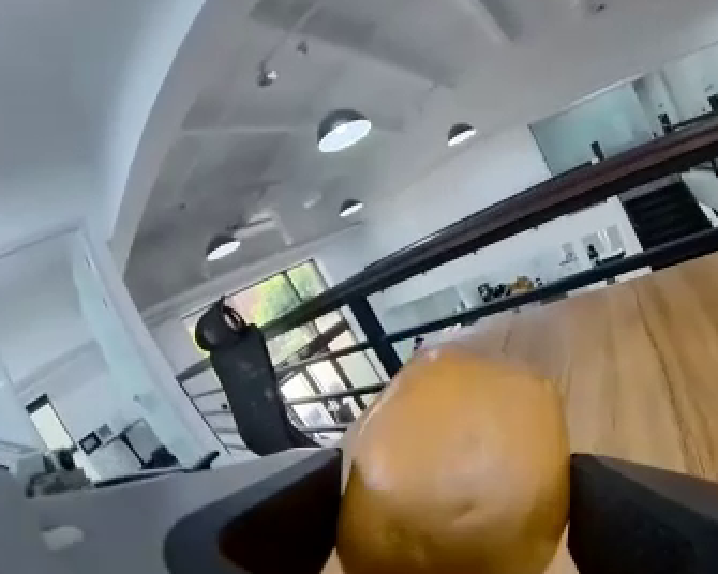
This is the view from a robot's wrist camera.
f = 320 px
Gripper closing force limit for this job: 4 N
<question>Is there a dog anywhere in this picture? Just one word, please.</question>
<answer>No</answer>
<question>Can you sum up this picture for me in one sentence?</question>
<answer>A gripper with dark fingers holds a rounded golden-brown object beside a wooden surface, in a tilted view of a bright indoor space with railings and hanging lamps.</answer>
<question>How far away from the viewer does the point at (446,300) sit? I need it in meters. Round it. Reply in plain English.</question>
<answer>Somewhere near 6.5 m.</answer>
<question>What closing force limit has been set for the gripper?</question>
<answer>The gripper's closing force limit is 4 N.</answer>
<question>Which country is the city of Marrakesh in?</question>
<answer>Marrakesh is in Morocco.</answer>
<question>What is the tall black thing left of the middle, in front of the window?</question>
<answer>It is the back of a black office chair with a headrest.</answer>
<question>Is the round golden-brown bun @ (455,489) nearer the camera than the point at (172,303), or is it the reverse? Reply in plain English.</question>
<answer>The round golden-brown bun @ (455,489) sits closer.</answer>
